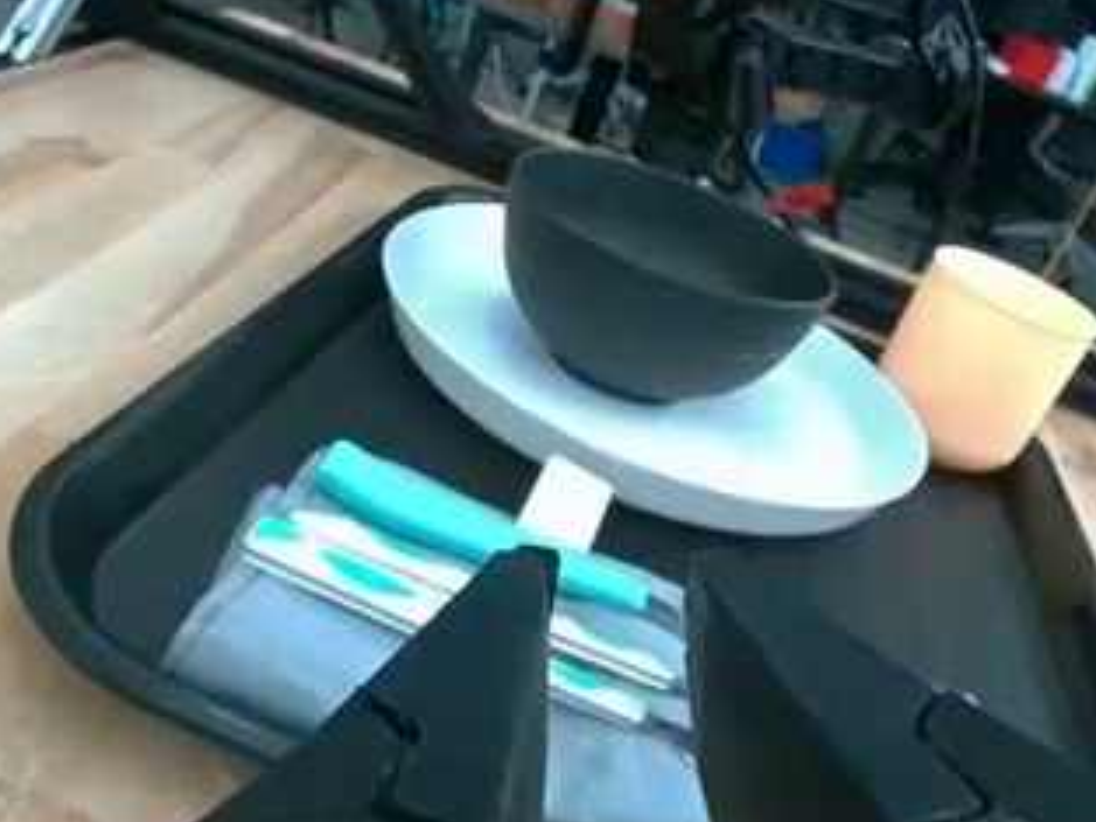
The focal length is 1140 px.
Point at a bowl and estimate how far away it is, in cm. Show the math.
Location: (667, 285)
Endpoints: (504, 238), (803, 337)
Span in pixels = √((803 - 504)² + (337 - 238)²) = 315 px
Actual span ≈ 12.7 cm
Depth = focal length · actual span / span in pixels = 1140 · 12.7 / 315 = 46.0 cm
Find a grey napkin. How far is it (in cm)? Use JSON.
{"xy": [278, 652], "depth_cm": 28.8}
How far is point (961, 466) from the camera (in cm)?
56.6
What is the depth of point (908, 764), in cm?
6.6
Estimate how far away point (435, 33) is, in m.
0.726
